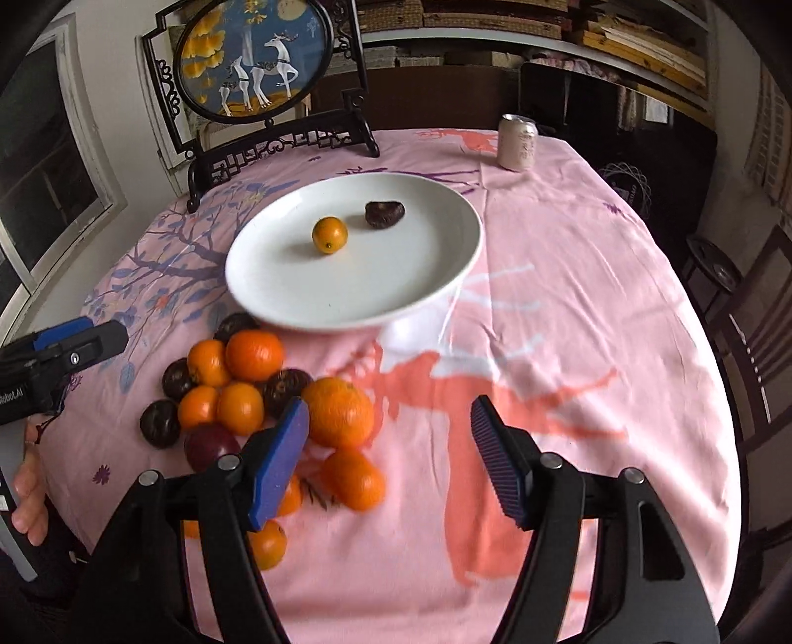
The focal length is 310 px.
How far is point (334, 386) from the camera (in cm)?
17.0
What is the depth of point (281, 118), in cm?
104.7
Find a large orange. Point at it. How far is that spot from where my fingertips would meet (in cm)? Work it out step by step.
Where the fingertips would meet: pixel (394, 407), depth: about 12.9 cm
Large orange: pixel (339, 411), depth: about 16.1 cm
Forward = object depth - fingertip depth = 16.1 - 12.9 = 3.2 cm
Right of the fingertips: about -3.0 cm
Down from the fingertips: about 1.2 cm
Distance = sqrt(forward^2 + right^2 + down^2) = sqrt(3.2^2 + (-3.0)^2 + 1.2^2) = 4.5 cm
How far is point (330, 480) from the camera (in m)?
0.145
